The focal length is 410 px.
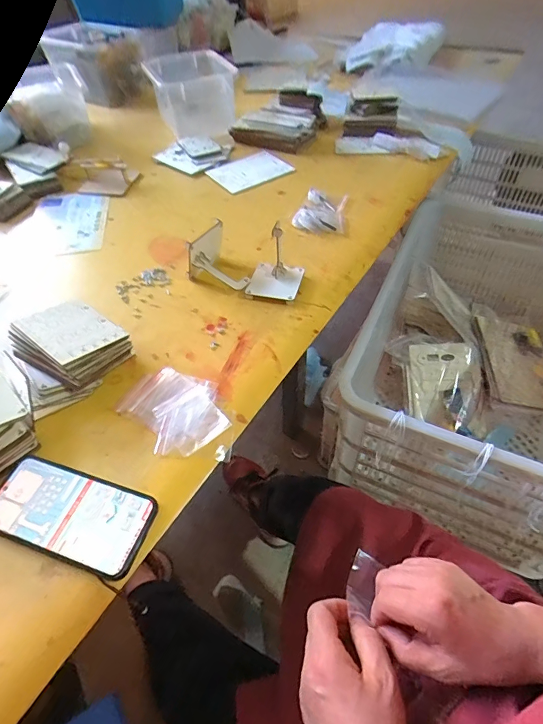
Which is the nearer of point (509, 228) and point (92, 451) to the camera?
point (92, 451)

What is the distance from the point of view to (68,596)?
36.2 centimetres

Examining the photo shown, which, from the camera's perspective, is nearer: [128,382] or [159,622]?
[128,382]

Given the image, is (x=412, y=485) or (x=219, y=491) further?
(x=219, y=491)

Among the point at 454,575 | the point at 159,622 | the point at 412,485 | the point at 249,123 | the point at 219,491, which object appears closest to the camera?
the point at 454,575

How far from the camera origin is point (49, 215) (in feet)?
2.62

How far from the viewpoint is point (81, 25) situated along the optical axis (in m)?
1.27

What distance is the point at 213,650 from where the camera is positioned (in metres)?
0.77

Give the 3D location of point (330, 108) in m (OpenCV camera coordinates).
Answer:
(0.153, -0.661, 1.065)

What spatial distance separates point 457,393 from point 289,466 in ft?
1.79

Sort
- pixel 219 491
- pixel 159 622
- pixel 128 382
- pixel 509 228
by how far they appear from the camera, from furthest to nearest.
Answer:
pixel 219 491, pixel 509 228, pixel 159 622, pixel 128 382

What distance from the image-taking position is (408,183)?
85.5cm

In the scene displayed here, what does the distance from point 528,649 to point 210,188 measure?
32.12 inches

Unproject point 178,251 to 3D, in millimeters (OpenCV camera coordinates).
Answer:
(-157, -186, 689)

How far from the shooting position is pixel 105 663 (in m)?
0.66

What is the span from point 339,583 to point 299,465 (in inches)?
27.15

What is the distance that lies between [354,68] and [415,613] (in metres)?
1.49

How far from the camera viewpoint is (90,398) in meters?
0.50

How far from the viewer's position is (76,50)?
1.09 metres

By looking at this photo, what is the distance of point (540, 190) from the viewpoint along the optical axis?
3.772 ft

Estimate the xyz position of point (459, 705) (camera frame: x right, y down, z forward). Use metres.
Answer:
(0.154, 0.281, 0.335)

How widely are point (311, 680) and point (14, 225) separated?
2.897ft

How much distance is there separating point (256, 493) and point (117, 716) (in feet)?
1.63
